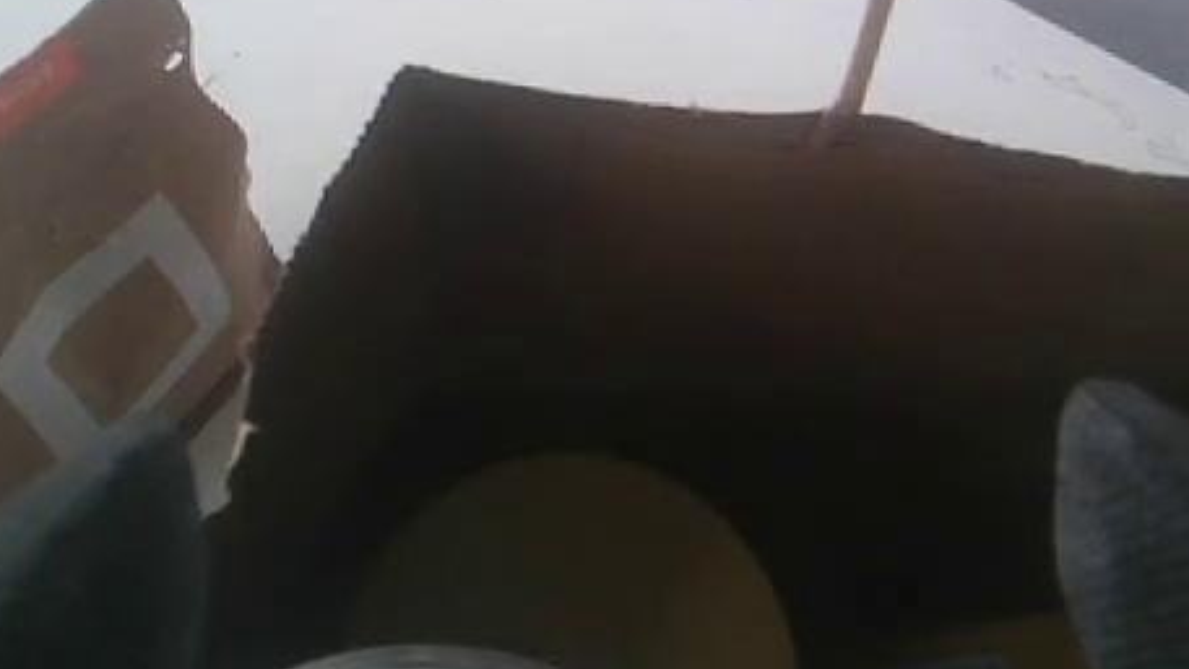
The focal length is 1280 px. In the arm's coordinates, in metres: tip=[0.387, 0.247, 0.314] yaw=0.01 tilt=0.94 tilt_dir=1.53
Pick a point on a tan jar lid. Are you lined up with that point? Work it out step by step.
Tan jar lid: at (584, 605)
Going straight down, the gripper lands: below the picture
Offset right in the picture ≈ 0.008 m
Offset up in the picture ≈ 0.029 m
Picture right, in the arm's axes = (cos(yaw), sin(yaw)) = (cos(0.01), sin(0.01)) = (1.000, 0.010)
Picture up, in the arm's axes = (-sin(yaw), cos(yaw)) = (-0.010, 1.000)
Move = offset right × picture right + offset up × picture up = 0.008 × (1.000, 0.010) + 0.029 × (-0.010, 1.000) = (0.008, 0.029) m
Goal = tip + move = (0.387, 0.247) + (0.008, 0.029) = (0.395, 0.276) m
Length of the move = √(0.008² + 0.029²) = 0.030 m
Lined up (within 0.02 m)? 0.030 ≥ 0.02, so no
